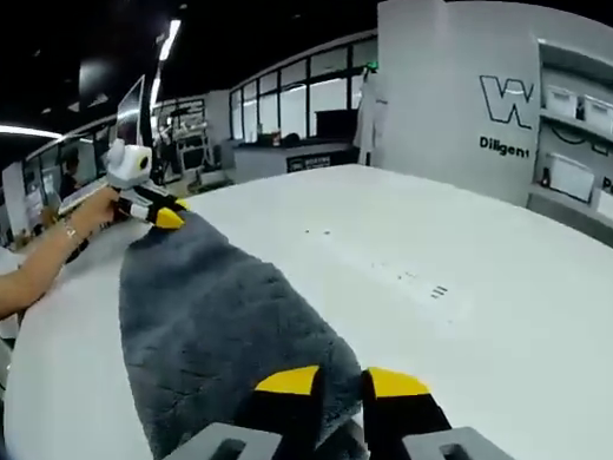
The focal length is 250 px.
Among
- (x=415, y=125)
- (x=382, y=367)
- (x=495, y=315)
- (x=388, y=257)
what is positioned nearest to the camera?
(x=382, y=367)

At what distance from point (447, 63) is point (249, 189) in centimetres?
238.5

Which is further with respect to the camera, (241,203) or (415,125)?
(415,125)

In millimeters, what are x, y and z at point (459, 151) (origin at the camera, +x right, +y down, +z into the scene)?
(1448, -808, 2020)

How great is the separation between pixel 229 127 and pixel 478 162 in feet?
19.559

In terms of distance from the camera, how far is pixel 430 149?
2218 millimetres

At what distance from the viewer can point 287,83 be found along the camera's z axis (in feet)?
14.528

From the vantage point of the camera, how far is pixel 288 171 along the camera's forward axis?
2.252 meters

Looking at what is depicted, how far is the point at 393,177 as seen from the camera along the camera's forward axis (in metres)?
0.820

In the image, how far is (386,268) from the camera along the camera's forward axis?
302mm

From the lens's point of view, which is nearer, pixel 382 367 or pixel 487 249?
pixel 382 367

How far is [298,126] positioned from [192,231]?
15.140 feet

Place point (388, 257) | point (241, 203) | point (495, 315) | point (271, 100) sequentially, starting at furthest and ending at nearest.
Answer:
point (271, 100) → point (241, 203) → point (388, 257) → point (495, 315)

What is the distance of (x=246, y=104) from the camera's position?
5.692 metres

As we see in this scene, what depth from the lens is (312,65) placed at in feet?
12.405

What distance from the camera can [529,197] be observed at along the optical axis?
1550 mm

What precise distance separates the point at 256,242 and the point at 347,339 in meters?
0.234

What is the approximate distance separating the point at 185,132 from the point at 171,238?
534.6 cm

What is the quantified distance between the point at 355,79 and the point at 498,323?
3915 mm

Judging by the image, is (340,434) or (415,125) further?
(415,125)

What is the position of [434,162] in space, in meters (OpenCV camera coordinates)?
(1.268, -0.720, 2.233)

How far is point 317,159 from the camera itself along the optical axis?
2.387 metres

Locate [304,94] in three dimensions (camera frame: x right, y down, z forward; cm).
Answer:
(-9.7, -250.7, 415.3)
